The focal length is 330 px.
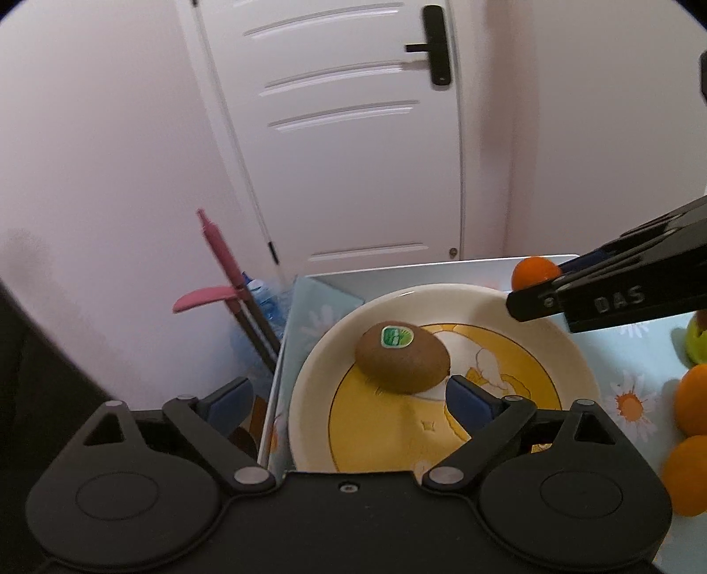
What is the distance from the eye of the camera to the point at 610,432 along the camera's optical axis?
0.215 feet

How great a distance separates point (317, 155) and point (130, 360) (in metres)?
0.860

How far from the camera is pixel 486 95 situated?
0.843 m

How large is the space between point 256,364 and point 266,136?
2.449ft

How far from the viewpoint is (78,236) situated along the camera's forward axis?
452 mm

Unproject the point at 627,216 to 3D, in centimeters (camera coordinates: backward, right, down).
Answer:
(-45.3, 53.9, -17.5)

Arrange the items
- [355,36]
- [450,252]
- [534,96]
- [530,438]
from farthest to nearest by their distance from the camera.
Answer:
[450,252]
[355,36]
[534,96]
[530,438]

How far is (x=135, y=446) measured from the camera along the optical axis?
0.062 metres

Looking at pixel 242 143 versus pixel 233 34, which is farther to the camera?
pixel 242 143

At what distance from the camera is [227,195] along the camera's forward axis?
1079mm

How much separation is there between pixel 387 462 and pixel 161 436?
0.150 metres

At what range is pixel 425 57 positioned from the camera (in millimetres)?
782

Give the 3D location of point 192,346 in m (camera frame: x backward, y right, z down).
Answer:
(-0.829, -0.432, 0.111)

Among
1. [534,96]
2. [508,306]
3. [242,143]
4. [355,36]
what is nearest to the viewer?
[508,306]

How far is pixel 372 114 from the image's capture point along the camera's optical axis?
93.3cm

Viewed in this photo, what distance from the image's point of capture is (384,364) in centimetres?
21.1

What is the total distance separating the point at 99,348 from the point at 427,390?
0.600 meters

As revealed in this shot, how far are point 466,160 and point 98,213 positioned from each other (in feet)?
3.603

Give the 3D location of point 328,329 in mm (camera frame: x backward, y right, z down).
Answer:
(-261, -17, 19)

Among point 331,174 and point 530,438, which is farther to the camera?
point 331,174

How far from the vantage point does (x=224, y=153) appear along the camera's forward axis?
1.020 meters

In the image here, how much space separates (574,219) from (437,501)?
0.868 m
